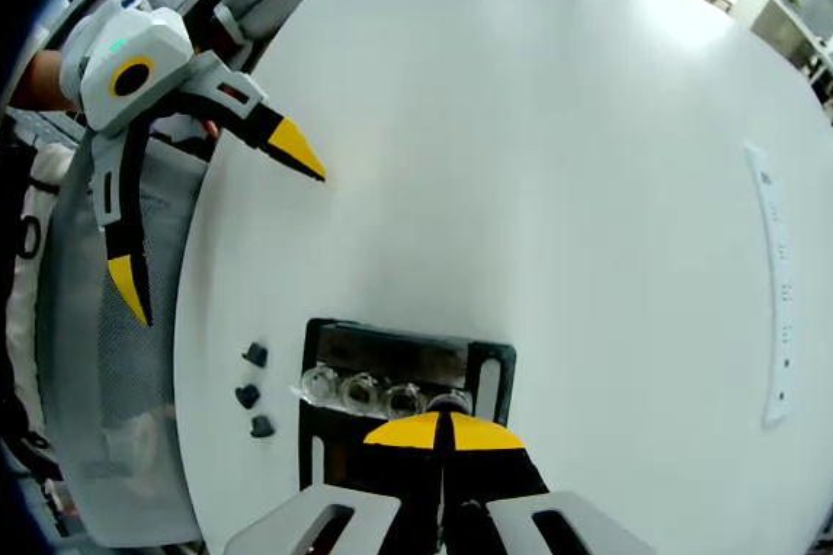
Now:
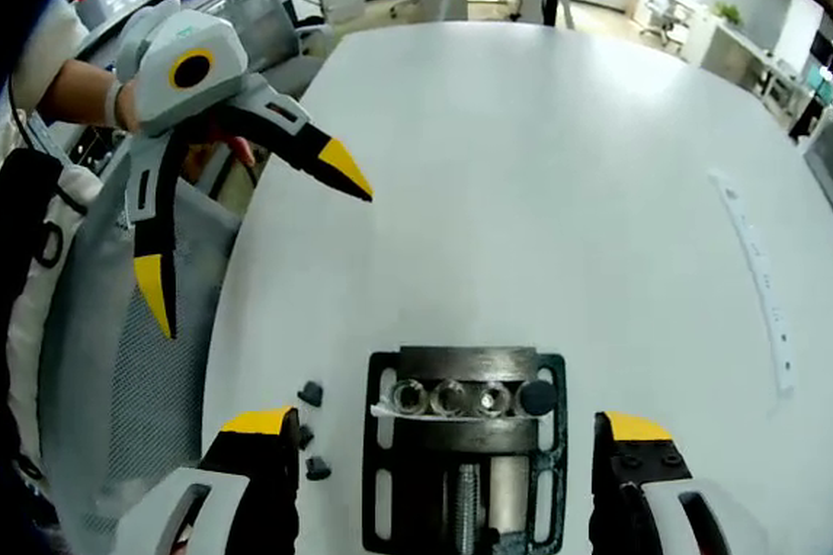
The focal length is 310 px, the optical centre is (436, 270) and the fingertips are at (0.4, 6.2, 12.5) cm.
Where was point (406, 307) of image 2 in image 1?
[362, 276]
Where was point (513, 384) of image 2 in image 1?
[427, 385]
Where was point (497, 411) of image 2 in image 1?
[406, 410]
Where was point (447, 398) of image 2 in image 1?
[358, 390]
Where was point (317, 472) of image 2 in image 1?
[262, 430]
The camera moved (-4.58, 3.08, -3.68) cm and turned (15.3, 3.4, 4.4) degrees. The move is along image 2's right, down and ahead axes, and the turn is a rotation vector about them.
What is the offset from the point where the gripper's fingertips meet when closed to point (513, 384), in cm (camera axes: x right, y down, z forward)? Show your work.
In image 1: (427, 385)
Lens distortion: small
Without the rotation = (427, 385) rotated by (-15.3, -3.4, -4.4) degrees = (419, 494)
Disparity in y = 494 − 384 = 110 px
Pixels from centre = 494 − 270 = 224 px
Depth = (focal length × move down − pixels from centre × move ahead) ÷ disparity = (310 × 3.08 − 224 × (-3.68)) ÷ 110 = (954.8 − (-824.32)) ÷ 110 = 1779.12 ÷ 110 = 16.2 cm
Right of the camera ≈ 4.3 cm
Down from the camera ≈ 6.4 cm
From the fingertips = (right, down, depth) − fingertips = (4.3, 6.4, 16.2) − (0.4, 6.2, 12.5) = (3.9, 0.2, 3.7) cm
Is that point where the fingertips would close? no
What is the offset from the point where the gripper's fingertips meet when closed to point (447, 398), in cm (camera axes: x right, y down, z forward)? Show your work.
In image 1: (358, 390)
Lens distortion: small
Without the rotation = (358, 390) rotated by (-15.3, -3.4, -4.4) degrees = (338, 510)
Disparity in y = 510 − 398 = 112 px
Pixels from centre = 510 − 270 = 240 px
Depth = (focal length × move down − pixels from centre × move ahead) ÷ disparity = (310 × 3.08 − 240 × (-3.68)) ÷ 112 = (954.8 − (-883.2)) ÷ 112 = 1838 ÷ 112 = 16.4 cm
Right of the camera ≈ 0.6 cm
Down from the camera ≈ 7.2 cm
From the fingertips = (right, down, depth) − fingertips = (0.6, 7.2, 16.4) − (0.4, 6.2, 12.5) = (0.2, 1.0, 3.9) cm
Is that point where the fingertips would close? no
